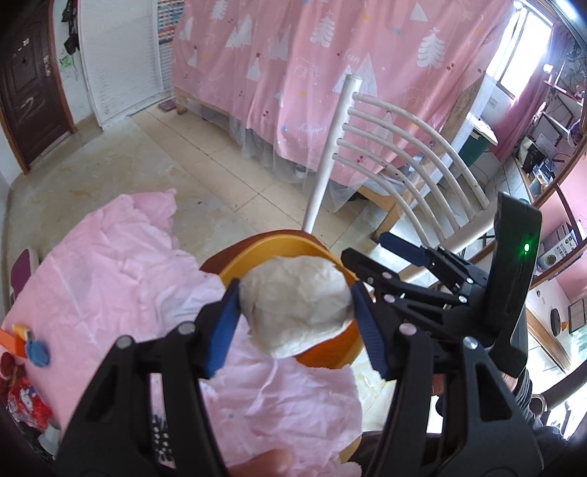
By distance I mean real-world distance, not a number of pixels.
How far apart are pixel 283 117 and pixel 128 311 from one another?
1.095 m

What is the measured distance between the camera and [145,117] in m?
1.584

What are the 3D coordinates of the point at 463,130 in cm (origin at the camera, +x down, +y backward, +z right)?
(-37.2, -60.1, 61.5)

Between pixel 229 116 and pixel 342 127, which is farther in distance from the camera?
pixel 229 116

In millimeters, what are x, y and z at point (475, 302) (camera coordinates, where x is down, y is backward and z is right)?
(51, -118, 127)

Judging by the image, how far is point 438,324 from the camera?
0.104 m

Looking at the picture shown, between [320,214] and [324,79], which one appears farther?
[320,214]

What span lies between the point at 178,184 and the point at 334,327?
137.3 cm

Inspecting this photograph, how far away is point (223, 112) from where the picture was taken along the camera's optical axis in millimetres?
1309

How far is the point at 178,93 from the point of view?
1456 mm

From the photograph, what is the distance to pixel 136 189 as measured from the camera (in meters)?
1.146

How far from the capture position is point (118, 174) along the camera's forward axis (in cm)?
118.6

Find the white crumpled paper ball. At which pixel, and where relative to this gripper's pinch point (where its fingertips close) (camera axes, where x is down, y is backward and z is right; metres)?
(295, 299), offset (-0.007, 0.039, 0.000)

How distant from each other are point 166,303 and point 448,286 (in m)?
0.250

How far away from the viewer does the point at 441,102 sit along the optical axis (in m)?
0.631

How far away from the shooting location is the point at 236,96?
3.785 ft

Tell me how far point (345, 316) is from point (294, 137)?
1095 mm

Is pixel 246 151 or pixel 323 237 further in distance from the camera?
pixel 246 151
